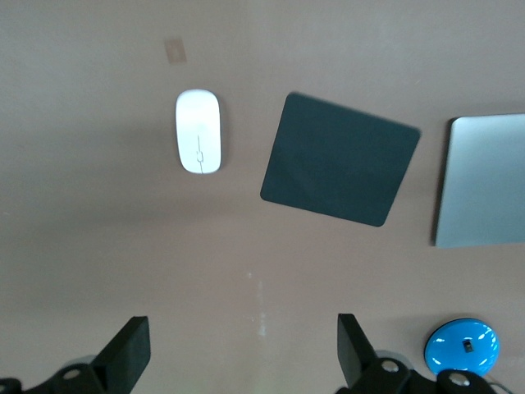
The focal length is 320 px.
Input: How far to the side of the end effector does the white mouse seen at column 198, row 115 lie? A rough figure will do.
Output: 0.08 m to the left
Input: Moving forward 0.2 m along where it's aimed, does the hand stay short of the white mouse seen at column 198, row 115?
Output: Yes
